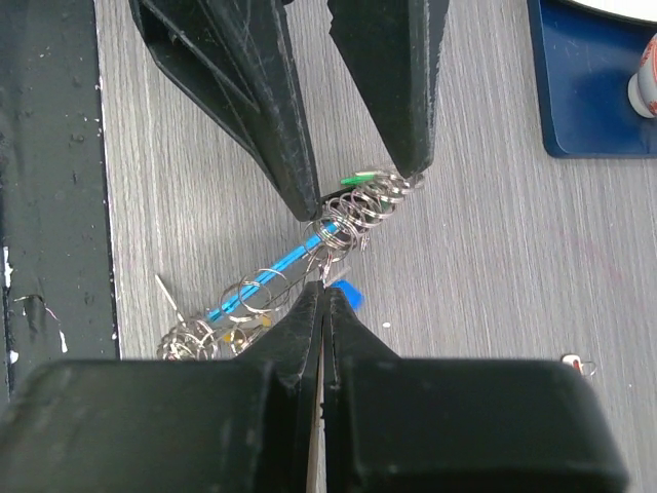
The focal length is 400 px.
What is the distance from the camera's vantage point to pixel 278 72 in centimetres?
10.1

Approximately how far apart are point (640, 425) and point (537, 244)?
7.90 inches

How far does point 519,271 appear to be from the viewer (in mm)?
349

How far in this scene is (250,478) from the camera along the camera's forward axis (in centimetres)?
3.3

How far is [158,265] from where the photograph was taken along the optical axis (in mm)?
270

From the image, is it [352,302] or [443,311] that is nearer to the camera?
[352,302]

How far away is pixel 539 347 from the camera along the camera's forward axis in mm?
350

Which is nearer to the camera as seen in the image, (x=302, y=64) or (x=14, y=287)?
(x=14, y=287)

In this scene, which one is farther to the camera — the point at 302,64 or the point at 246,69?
the point at 302,64

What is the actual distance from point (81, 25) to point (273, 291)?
0.220m

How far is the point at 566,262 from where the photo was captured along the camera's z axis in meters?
0.363

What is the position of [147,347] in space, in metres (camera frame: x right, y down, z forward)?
(-0.121, 0.067, 0.265)

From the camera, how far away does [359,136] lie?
31.5 centimetres

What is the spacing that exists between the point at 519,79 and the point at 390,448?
1.337 ft

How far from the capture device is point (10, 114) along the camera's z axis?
0.251 metres

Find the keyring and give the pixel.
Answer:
(354, 211)

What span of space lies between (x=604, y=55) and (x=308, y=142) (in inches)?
16.33

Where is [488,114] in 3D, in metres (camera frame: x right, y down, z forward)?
(0.138, -0.115, 0.350)
